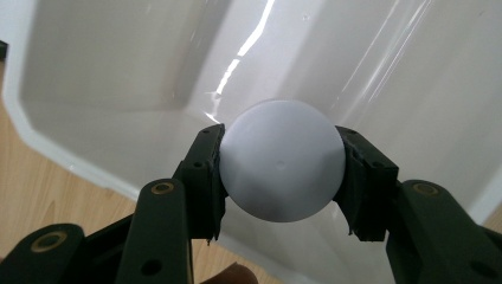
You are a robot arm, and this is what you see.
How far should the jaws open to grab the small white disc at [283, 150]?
0.043 meters, roughly.
